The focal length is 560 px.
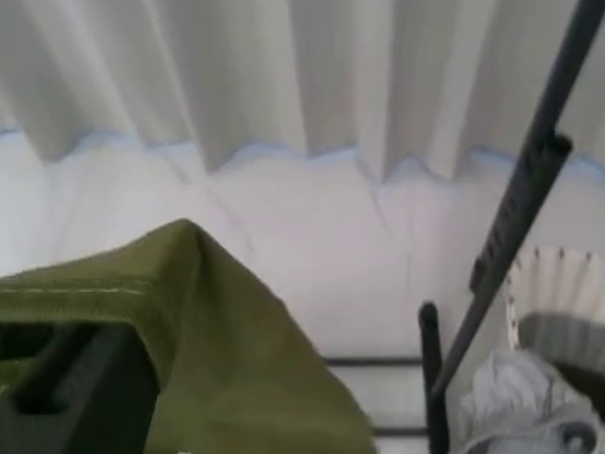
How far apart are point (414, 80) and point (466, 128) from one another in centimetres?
16.4

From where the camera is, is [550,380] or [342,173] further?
[342,173]

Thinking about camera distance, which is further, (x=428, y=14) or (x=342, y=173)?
(x=342, y=173)

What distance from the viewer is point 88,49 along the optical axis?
49.63 inches

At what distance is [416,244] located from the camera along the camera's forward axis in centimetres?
126.6

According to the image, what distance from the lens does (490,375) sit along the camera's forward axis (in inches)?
25.80

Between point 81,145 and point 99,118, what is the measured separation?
0.092 m

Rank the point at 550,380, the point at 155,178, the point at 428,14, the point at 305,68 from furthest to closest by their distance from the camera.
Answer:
the point at 155,178 > the point at 305,68 > the point at 428,14 > the point at 550,380

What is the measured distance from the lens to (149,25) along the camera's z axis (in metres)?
1.194

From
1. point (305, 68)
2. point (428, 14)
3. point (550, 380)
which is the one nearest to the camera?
point (550, 380)

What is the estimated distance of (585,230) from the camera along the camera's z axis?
126.8cm

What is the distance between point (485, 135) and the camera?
133.4 centimetres

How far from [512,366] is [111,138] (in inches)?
46.71

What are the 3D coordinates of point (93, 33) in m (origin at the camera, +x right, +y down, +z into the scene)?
(-0.419, -0.392, 1.206)

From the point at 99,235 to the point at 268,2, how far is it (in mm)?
640

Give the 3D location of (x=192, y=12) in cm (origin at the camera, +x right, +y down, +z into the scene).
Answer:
(-20.7, -41.0, 112.2)

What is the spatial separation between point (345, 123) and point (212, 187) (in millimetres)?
355

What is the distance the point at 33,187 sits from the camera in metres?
1.419

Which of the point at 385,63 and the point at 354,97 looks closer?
the point at 385,63

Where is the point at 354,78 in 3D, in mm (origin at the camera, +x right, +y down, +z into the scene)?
(115, -322, 1226)

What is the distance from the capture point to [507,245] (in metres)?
0.586

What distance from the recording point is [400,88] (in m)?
1.135

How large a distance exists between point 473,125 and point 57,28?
2.931 ft
